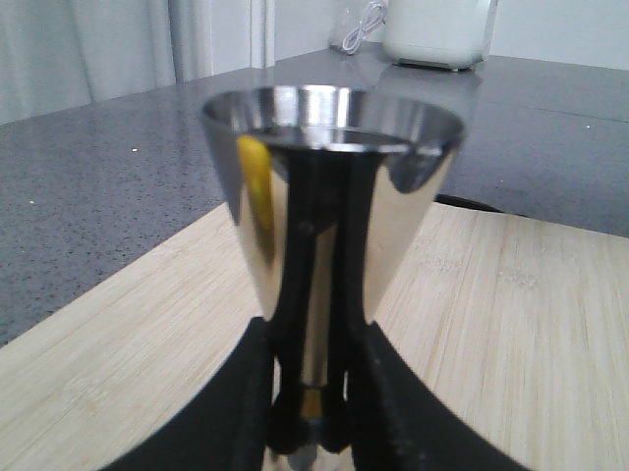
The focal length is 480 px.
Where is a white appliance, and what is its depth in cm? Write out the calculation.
Position in the image: (435, 33)
Opposite edges: (385, 35), (490, 35)
Span in pixels = 490 - 385 = 105 px
Actual span ≈ 20.3 cm
Depth = focal length × actual span / span in pixels = 480 × 20.3 / 105 = 92.8 cm
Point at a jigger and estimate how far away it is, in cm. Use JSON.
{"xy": [332, 172], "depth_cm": 7.3}
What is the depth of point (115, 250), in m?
0.301
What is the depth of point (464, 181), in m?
0.444
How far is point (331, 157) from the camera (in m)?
0.071
